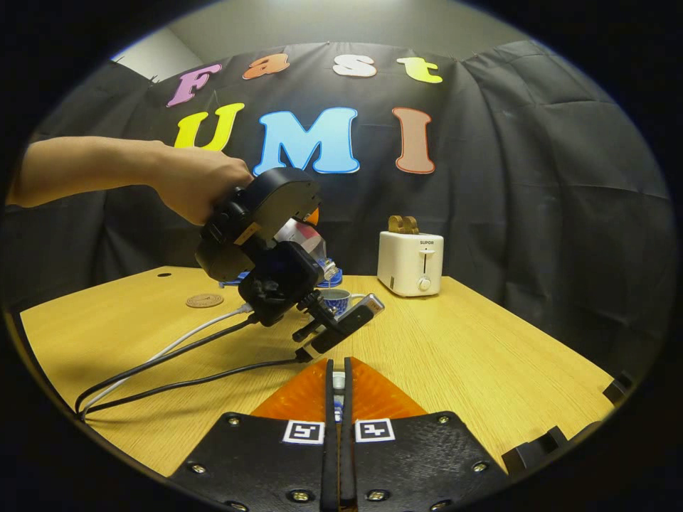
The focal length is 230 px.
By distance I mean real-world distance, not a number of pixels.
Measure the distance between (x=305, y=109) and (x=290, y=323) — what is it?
787 millimetres

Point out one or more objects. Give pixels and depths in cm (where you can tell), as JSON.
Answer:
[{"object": "teapot", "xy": [335, 300], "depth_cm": 33.6}, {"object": "water bottle", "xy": [301, 238]}]

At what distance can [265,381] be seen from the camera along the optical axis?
0.703ft

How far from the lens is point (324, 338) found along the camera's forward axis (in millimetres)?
208

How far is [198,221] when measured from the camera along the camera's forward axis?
0.175m

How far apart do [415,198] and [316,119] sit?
0.469 metres

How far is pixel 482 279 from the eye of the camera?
2.289 ft

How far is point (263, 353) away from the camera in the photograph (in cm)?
27.8

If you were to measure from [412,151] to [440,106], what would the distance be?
1.034ft

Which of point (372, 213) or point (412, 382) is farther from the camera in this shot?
point (372, 213)

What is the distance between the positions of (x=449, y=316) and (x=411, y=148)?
0.638 meters

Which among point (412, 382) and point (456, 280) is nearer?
point (412, 382)

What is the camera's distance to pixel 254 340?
1.029 feet

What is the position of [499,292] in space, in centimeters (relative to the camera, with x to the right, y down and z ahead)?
(55.2, 14.0, 64.6)

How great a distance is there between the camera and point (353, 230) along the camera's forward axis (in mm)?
731

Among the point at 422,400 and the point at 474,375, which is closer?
the point at 422,400

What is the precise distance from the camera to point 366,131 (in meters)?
0.674

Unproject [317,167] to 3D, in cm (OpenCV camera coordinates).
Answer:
(-7.6, -32.8, 68.6)
